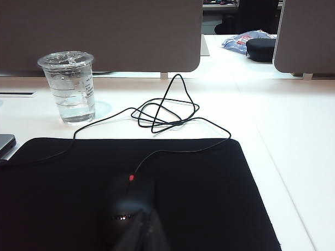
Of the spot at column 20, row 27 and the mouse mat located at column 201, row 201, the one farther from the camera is the spot at column 20, row 27.
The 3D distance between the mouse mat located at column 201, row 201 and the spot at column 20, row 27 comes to 67.0 centimeters.
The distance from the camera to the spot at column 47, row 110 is 55.1 centimeters.
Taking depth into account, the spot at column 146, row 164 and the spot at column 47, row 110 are 30.9 centimeters apart.
